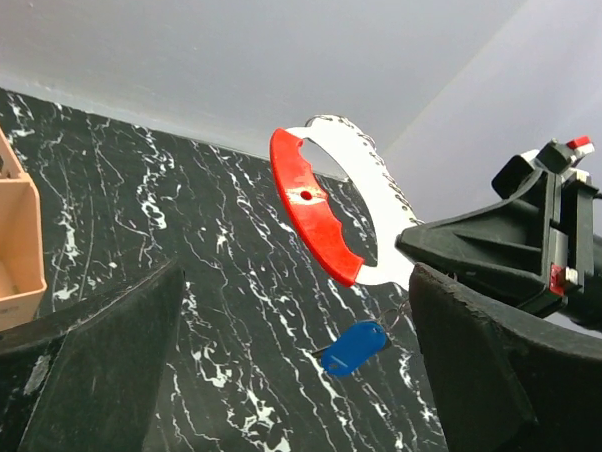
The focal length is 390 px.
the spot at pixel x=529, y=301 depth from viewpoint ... 8.8 inches
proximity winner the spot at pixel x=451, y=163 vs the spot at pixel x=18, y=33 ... the spot at pixel x=18, y=33
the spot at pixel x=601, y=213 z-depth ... 25.2 inches
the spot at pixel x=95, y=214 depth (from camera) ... 15.8 inches
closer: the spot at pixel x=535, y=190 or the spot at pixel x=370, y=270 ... the spot at pixel x=370, y=270
